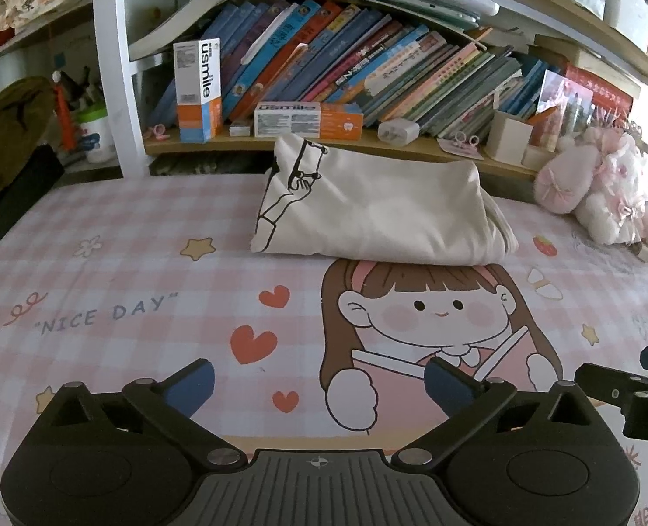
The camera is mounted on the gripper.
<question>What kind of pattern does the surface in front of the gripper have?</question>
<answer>It has a checked pattern with a cartoon girl, hearts and stars on it.</answer>
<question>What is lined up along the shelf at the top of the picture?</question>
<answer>It is a row of books.</answer>
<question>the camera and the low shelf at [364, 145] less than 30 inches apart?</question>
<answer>yes</answer>
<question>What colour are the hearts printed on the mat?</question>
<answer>The hearts are red.</answer>
